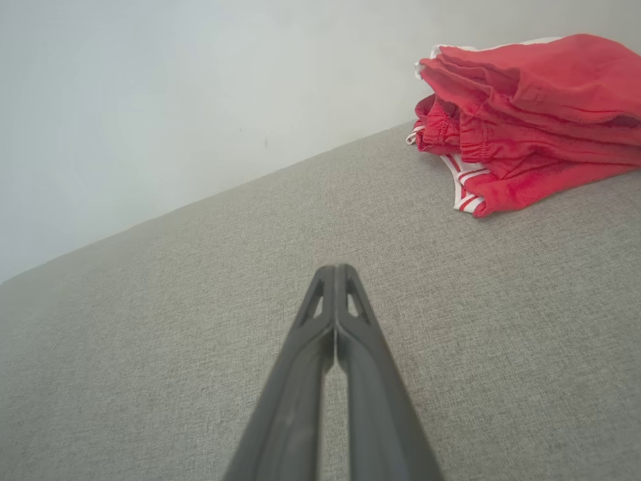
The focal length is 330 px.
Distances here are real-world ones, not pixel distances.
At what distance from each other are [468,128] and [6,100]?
0.734 m

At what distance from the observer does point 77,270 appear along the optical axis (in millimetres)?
419

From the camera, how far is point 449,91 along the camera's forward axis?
250mm

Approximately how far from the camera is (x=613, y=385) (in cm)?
12.1

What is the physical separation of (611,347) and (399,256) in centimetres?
12.3

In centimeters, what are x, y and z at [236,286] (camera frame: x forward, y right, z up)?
(26.1, -6.5, -3.6)

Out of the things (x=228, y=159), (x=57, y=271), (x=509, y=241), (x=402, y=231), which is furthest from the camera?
(x=228, y=159)

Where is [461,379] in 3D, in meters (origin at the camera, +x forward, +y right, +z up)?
(0.147, 0.067, -0.066)

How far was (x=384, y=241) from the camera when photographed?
9.40 inches

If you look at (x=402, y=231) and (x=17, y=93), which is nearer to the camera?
(x=402, y=231)

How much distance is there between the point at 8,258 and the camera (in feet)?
2.451

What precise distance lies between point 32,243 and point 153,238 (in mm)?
515

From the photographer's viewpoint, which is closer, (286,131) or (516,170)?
(516,170)

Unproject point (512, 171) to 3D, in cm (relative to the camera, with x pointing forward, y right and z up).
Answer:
(22.4, 13.4, 4.8)

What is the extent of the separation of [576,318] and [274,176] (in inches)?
14.48

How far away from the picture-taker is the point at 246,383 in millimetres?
191

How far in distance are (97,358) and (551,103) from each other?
355 mm

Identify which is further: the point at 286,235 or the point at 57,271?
the point at 57,271

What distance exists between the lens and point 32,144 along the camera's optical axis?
61.9 cm

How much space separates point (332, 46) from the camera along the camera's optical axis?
0.532 m

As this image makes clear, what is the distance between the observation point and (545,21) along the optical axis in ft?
1.644

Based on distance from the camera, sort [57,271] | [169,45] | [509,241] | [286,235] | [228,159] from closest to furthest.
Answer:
[509,241], [286,235], [57,271], [169,45], [228,159]

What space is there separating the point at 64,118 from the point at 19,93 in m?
0.075
